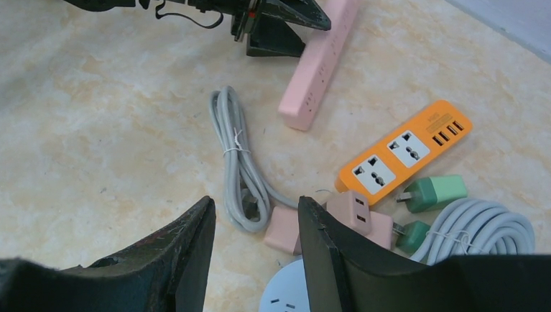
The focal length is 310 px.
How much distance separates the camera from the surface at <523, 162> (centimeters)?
35.5 centimeters.

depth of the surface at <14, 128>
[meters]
0.403 meters.

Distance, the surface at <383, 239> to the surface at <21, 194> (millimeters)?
416 millimeters.

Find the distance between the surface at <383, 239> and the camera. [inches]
11.3 inches.

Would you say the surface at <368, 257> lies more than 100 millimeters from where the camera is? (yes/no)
No.

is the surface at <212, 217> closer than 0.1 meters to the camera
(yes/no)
No.

